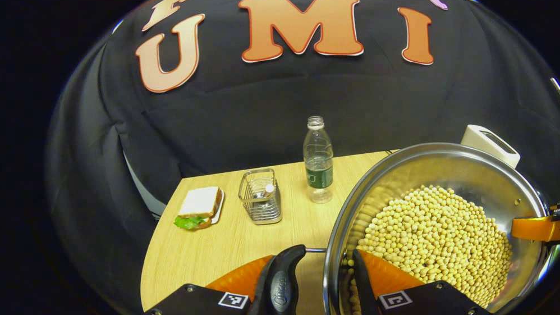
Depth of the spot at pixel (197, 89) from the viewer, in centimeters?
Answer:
45.6 cm
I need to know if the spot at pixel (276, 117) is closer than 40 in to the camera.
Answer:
Yes
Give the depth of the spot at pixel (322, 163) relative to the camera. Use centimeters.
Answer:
32.1 cm
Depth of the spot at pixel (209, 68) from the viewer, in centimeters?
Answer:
41.4 cm
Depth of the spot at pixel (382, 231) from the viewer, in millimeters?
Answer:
139 mm
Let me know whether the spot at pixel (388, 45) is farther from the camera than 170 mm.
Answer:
Yes
